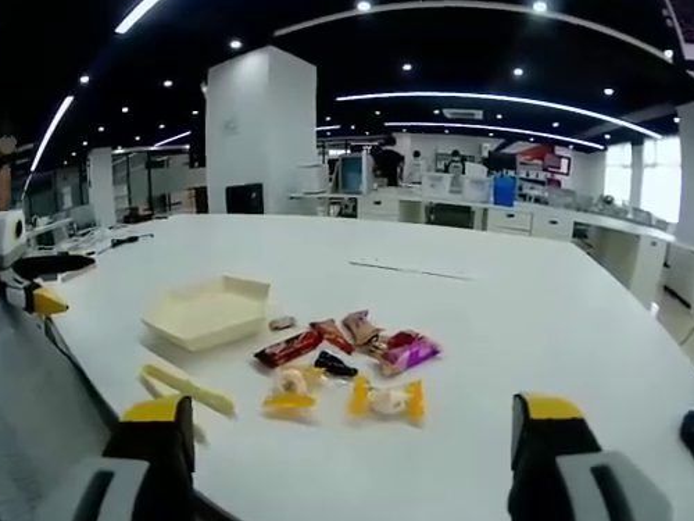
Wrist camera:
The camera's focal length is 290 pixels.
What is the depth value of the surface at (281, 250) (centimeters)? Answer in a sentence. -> Looking through the camera, the surface at (281, 250) is about 81.9 centimeters away.
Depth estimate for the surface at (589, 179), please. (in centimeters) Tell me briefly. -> The surface at (589, 179) is at a depth of 394.3 centimeters.
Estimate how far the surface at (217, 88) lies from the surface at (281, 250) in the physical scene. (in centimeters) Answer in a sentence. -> A straight line from the surface at (281, 250) to the surface at (217, 88) would be 326.0 centimeters long.
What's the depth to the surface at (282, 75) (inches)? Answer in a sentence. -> From the lens, the surface at (282, 75) is about 112.6 inches away.
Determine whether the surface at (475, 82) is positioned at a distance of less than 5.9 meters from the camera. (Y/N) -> Y
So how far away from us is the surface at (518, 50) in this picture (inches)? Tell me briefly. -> The depth of the surface at (518, 50) is 96.2 inches.
